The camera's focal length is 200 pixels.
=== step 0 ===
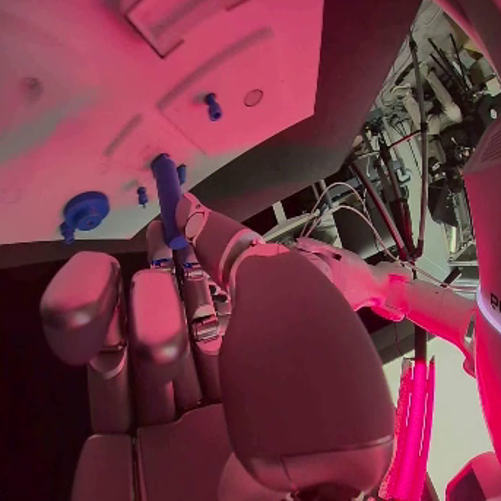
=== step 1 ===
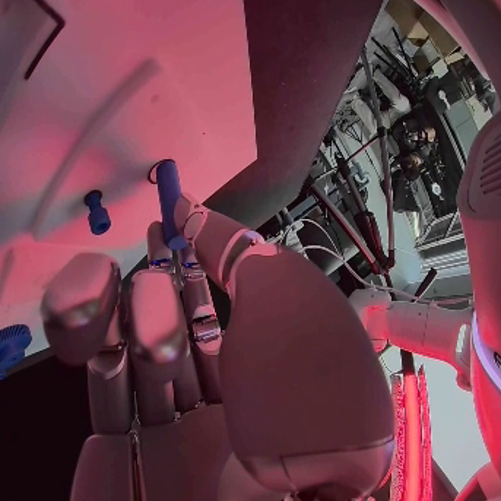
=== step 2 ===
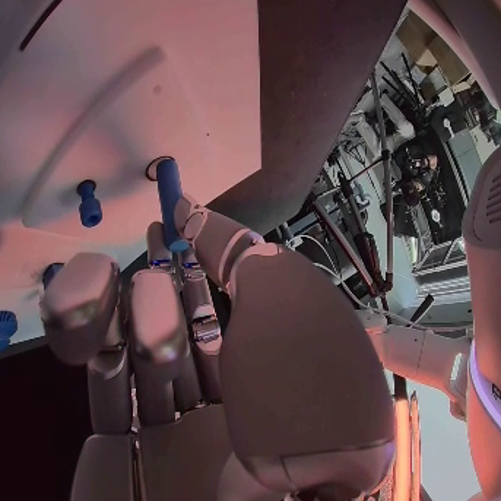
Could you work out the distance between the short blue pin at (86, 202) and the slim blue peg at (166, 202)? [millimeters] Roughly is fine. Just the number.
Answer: 49
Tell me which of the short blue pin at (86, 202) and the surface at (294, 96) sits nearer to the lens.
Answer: short blue pin at (86, 202)
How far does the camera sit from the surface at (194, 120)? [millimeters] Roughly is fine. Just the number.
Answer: 118
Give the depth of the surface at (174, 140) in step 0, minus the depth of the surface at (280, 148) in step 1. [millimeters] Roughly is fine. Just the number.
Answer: -59
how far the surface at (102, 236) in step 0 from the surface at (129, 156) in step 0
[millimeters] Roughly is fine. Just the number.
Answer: 184
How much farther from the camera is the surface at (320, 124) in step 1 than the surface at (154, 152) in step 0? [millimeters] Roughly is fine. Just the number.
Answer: 71
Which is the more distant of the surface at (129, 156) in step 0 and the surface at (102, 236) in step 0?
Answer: surface at (102, 236) in step 0
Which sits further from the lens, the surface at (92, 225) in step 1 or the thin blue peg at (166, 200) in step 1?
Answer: thin blue peg at (166, 200) in step 1
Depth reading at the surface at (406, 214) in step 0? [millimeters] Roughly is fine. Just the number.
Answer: 580
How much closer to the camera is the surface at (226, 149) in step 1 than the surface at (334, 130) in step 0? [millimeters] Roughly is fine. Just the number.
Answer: 186
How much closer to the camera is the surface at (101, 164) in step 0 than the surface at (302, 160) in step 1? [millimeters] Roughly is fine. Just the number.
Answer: 193
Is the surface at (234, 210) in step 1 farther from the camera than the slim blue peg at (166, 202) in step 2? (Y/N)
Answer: Y.
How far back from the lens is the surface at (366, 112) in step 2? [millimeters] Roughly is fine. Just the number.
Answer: 1991
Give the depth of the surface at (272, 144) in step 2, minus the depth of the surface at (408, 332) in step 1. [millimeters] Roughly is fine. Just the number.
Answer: -120
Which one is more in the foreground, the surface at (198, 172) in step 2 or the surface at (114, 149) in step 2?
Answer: surface at (114, 149) in step 2
